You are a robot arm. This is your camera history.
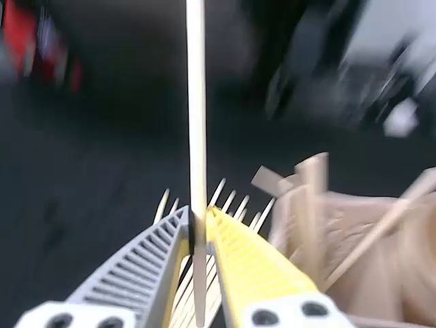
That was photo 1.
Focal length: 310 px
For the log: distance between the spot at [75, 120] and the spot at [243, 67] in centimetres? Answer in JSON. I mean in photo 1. {"result_cm": 28.3}
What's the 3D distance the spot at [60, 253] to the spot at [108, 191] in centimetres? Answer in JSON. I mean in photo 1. {"result_cm": 8.4}
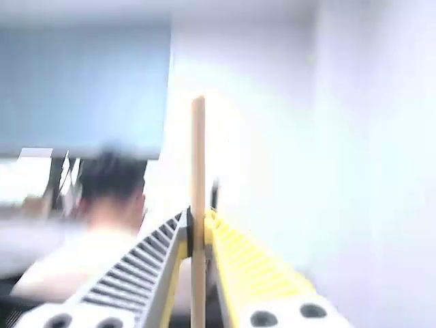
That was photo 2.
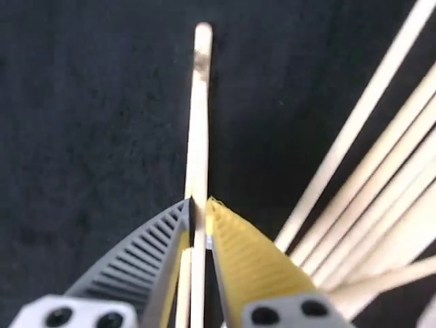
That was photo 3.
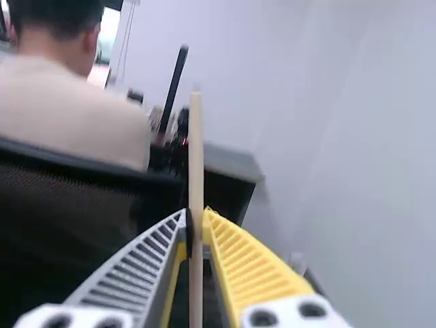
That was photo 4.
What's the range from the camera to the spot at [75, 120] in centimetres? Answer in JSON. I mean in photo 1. {"result_cm": 44.6}
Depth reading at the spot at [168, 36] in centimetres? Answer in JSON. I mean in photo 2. {"result_cm": 220.9}
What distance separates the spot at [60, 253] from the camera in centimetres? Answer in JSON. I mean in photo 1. {"result_cm": 33.4}
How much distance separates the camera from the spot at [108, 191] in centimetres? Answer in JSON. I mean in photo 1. {"result_cm": 37.9}
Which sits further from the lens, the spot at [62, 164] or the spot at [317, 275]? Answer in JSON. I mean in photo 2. {"result": "spot at [62, 164]"}
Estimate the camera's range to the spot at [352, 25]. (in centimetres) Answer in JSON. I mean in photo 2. {"result_cm": 180.0}
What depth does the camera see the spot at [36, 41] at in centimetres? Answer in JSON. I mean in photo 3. {"result_cm": 10.1}
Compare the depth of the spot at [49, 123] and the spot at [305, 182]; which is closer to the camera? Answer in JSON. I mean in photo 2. {"result": "spot at [305, 182]"}
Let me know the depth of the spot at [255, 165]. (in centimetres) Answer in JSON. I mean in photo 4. {"result_cm": 187.1}
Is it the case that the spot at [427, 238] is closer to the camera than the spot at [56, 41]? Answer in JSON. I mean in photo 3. {"result": false}
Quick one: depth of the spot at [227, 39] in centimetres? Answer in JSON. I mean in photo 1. {"result_cm": 48.9}
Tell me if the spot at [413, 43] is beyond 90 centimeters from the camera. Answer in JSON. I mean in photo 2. {"result": true}
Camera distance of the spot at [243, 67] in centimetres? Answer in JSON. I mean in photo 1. {"result_cm": 53.1}
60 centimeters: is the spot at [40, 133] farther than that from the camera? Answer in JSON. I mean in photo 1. {"result": false}
